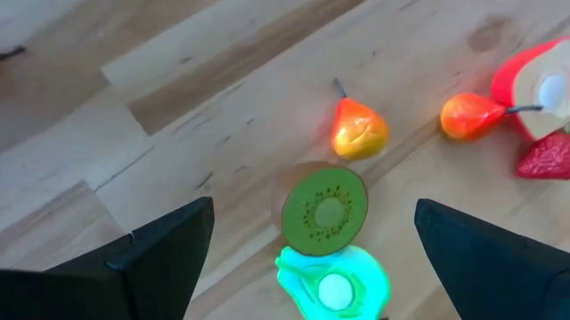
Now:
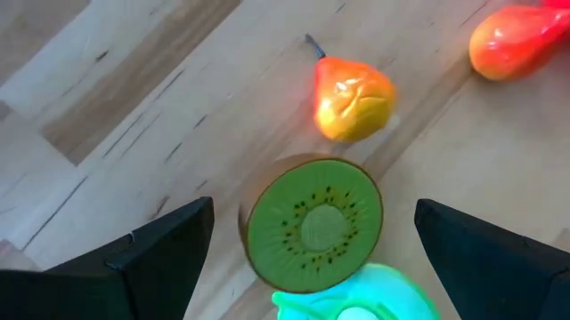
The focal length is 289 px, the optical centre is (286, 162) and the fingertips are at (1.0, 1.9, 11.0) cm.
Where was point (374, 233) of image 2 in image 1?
[359, 224]
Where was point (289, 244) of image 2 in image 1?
[307, 218]
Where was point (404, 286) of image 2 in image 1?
[372, 264]
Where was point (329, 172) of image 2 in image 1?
[340, 176]
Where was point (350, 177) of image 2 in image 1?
[351, 182]
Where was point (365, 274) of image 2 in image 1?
[346, 252]
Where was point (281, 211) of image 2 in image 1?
[307, 195]
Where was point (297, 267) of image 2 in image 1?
[307, 235]
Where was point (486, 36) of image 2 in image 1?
[453, 108]
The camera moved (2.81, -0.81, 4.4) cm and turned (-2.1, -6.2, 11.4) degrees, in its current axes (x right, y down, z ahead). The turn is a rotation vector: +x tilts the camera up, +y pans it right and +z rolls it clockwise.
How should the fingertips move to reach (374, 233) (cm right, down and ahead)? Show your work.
In image 1: (359, 224)
Lens distortion: small
With the camera's turn undone = (359, 224) rotated by (2.1, 6.2, -11.4) degrees = (403, 196)
Shift in y = 196 - 233 = -37 px
Pixels from centre = 196 - 162 = 34 px
Depth = (focal length * move down - pixels from centre * move ahead) / shift = (289 * (-0.81) - 34 * 4.4) / (-37) = (-234.09 - 149.6) / (-37) = -383.69 / (-37) = 10.4 cm
Right of the camera = (x - centre x) * depth / focal length = (374 - 286) * 10.4 / 289 = 3.2 cm
Down from the camera = (y - centre y) * depth / focal length = (233 - 162) * 10.4 / 289 = 2.6 cm
From the fingertips = (right, down, depth) - fingertips = (3.2, 2.6, 10.4) - (1.0, 1.9, 11.0) = (2.2, 0.7, -0.6) cm
Between the fingers? maybe
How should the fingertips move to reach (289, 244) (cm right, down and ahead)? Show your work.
In image 1: (307, 218)
Lens distortion: small
With the camera's turn undone = (307, 218) rotated by (2.1, 6.2, -11.4) degrees = (348, 200)
Shift in x = 348 - 289 = 59 px
Pixels from centre = 348 - 286 = 62 px
Depth = (focal length * move right - pixels from centre * move ahead) / shift = (289 * 2.81 - 62 * 4.4) / 59 = (812.09 - 272.8) / 59 = 539.29 / 59 = 9.1 cm
Right of the camera = (x - centre x) * depth / focal length = (289 - 286) * 9.1 / 289 = 0.1 cm
Down from the camera = (y - centre y) * depth / focal length = (244 - 162) * 9.1 / 289 = 2.6 cm
From the fingertips = (right, down, depth) - fingertips = (0.1, 2.6, 9.1) - (1.0, 1.9, 11.0) = (-0.9, 0.7, -1.9) cm
Between the fingers? yes
